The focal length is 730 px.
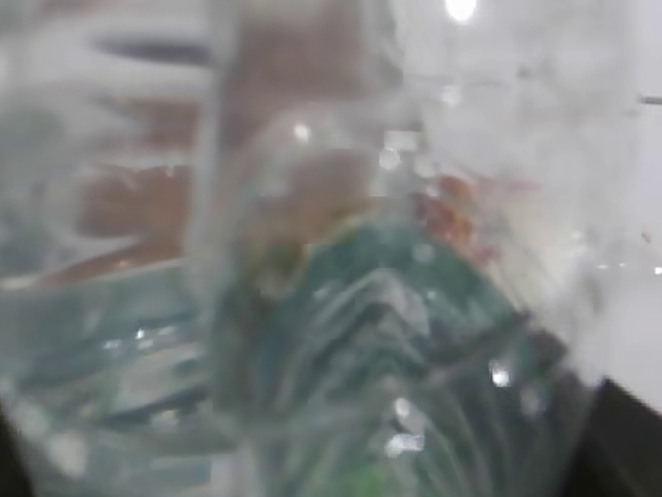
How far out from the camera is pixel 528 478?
0.096 metres

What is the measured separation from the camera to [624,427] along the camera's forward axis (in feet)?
0.269

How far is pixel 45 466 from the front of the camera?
3.19 inches

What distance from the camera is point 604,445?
0.258ft
